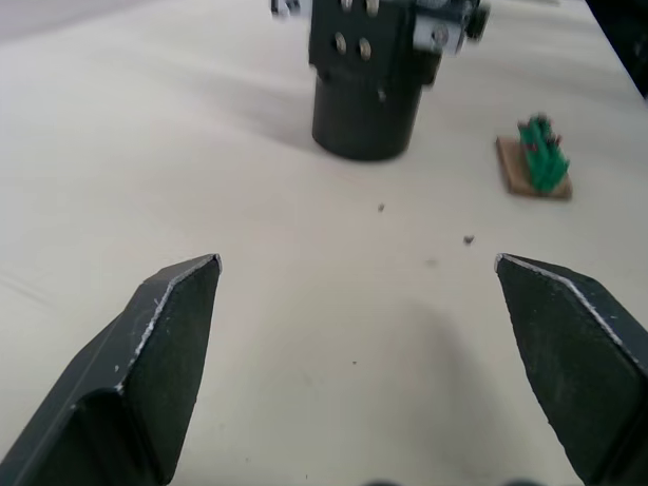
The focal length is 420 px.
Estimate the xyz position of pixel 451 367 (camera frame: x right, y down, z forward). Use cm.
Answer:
(3.4, 3.3, 11.1)

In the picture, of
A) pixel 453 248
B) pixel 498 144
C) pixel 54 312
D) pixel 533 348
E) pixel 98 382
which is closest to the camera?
pixel 98 382

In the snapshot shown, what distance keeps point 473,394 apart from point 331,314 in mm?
43

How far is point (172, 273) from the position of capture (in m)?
0.080

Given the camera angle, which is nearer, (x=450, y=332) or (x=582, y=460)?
(x=582, y=460)

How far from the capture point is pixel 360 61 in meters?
0.151

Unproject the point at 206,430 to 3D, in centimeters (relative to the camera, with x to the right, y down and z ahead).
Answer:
(-2.6, 4.2, 9.3)

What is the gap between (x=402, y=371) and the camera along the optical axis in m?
0.109

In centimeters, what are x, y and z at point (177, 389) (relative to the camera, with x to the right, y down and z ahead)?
(-2.6, 2.6, 7.4)

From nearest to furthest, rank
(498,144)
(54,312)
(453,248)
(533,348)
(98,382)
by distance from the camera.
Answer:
(98,382)
(533,348)
(54,312)
(453,248)
(498,144)

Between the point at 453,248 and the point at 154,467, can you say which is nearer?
the point at 154,467

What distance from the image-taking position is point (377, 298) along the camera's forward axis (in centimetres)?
12.6

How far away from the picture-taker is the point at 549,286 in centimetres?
7.9

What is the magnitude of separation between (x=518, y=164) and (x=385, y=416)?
5.60 inches

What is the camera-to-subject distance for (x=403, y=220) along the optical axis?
0.157 metres

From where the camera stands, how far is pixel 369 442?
0.309 ft

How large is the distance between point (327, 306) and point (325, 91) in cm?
9.6

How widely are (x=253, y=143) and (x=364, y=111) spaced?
0.174 feet

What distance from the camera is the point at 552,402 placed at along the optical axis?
0.256 feet

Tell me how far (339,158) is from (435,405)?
0.117 m

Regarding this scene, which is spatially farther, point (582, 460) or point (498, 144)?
point (498, 144)

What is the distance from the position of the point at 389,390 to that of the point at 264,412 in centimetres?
3.1

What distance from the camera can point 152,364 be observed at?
2.55 inches
